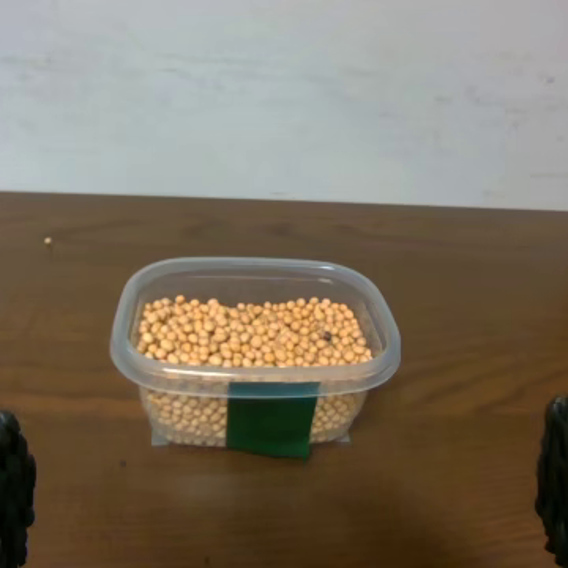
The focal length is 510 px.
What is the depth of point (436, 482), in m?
0.29
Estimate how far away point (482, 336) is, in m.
0.41
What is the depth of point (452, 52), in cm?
55.4
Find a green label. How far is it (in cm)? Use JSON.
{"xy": [269, 420], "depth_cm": 26.9}
